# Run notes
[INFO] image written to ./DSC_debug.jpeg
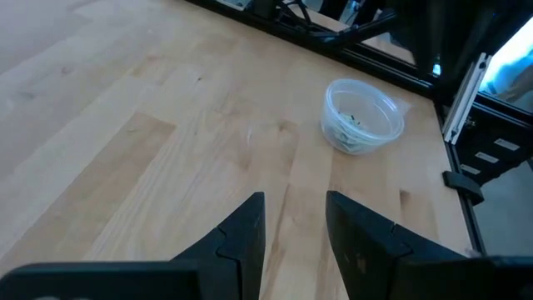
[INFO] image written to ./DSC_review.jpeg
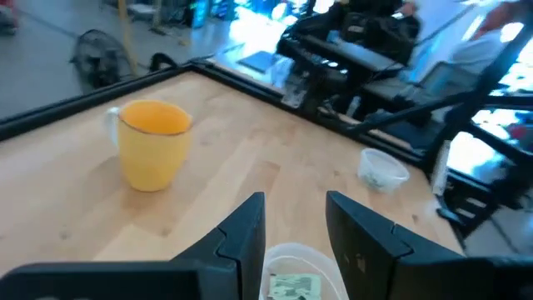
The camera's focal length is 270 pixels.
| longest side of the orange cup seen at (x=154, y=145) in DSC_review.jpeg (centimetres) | 12.1 |
